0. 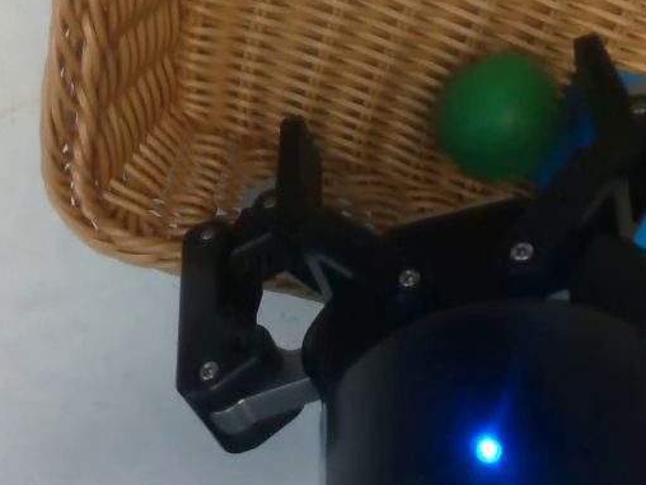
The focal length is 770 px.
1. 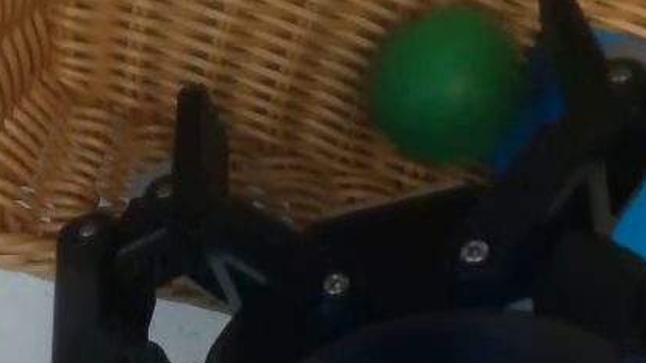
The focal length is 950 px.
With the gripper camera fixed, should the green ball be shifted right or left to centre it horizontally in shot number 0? left
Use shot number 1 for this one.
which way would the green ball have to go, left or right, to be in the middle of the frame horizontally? left
